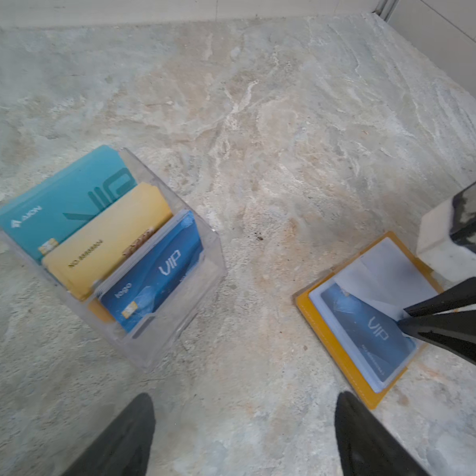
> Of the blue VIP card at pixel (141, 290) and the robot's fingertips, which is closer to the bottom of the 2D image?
the robot's fingertips
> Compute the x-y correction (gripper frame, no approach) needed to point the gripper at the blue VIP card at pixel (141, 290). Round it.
left: 0.07 m; down: 0.02 m
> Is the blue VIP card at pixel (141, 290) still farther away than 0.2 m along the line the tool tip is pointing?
no
